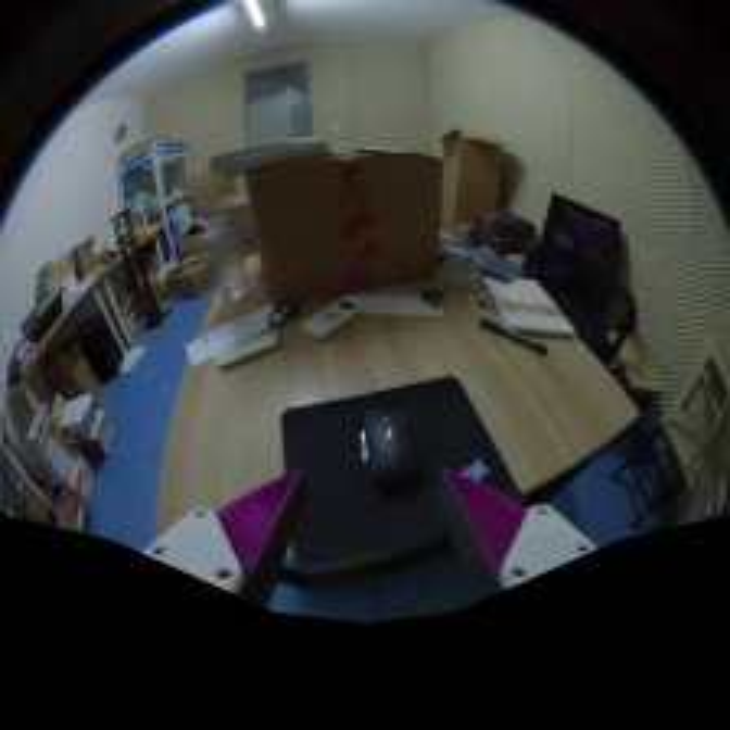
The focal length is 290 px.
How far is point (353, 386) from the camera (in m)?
0.42
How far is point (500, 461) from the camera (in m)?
0.31
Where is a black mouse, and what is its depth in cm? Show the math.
Position in the image: (389, 438)
Endpoints: (363, 449), (415, 449)
Span in pixels = 415 - 363 = 52 px
True span ≈ 5.7 cm
Distance from the camera = focal length × true span / span in pixels = 290 × 5.7 / 52 = 31.8 cm
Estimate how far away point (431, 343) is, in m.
0.49
